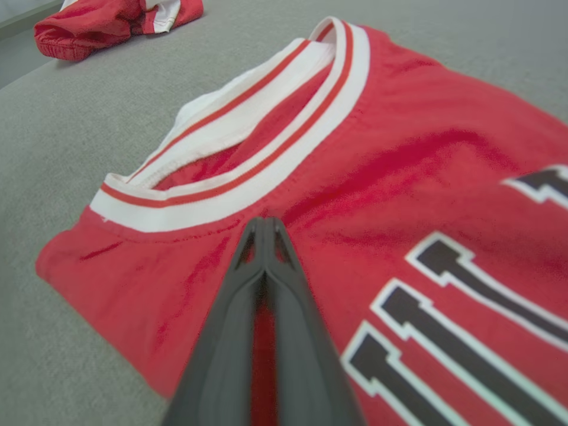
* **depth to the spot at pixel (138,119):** 20.5 centimeters
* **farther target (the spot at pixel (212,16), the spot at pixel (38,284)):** The spot at pixel (212,16)
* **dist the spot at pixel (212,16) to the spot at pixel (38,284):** 34.1 centimeters
